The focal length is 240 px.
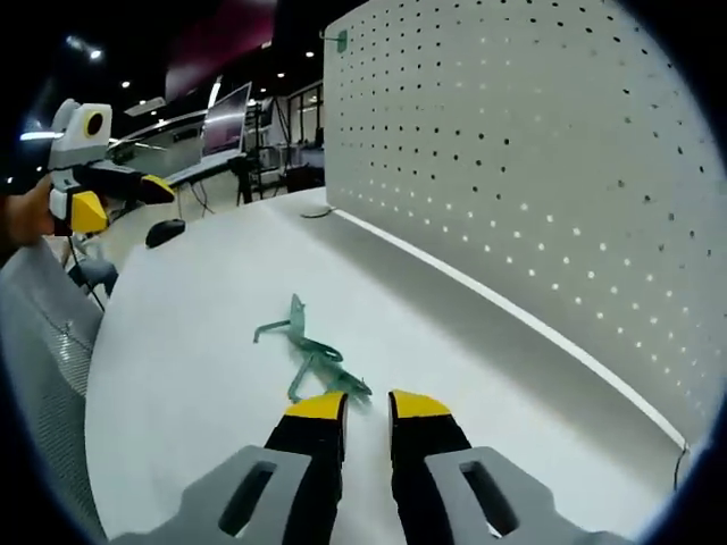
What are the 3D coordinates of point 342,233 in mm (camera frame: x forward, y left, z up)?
(345, 37, 70)

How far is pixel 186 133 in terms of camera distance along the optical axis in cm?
368.8

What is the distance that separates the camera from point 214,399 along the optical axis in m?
0.125

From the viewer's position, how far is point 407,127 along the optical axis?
0.226 m

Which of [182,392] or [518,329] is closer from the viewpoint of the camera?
[182,392]

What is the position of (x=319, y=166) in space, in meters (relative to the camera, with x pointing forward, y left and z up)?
(2.363, 0.523, 1.247)

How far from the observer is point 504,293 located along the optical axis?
0.674 feet

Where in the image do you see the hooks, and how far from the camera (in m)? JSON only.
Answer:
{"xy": [307, 352], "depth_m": 0.167}

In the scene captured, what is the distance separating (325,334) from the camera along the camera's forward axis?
185 mm

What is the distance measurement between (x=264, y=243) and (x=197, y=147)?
632.1cm

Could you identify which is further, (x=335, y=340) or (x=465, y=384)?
(x=335, y=340)

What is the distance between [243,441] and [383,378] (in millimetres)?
101

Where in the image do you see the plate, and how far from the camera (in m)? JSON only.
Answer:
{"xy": [545, 170], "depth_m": 0.133}

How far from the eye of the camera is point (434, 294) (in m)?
0.229

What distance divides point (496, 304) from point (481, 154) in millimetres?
144

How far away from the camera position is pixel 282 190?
3.799 meters

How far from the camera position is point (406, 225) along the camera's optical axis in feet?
0.945

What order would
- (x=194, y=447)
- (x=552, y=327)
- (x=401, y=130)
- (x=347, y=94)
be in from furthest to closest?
(x=347, y=94) > (x=401, y=130) > (x=552, y=327) > (x=194, y=447)

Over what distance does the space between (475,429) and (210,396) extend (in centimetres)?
17.6

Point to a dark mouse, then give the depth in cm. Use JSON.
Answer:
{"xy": [165, 231], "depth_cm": 34.1}
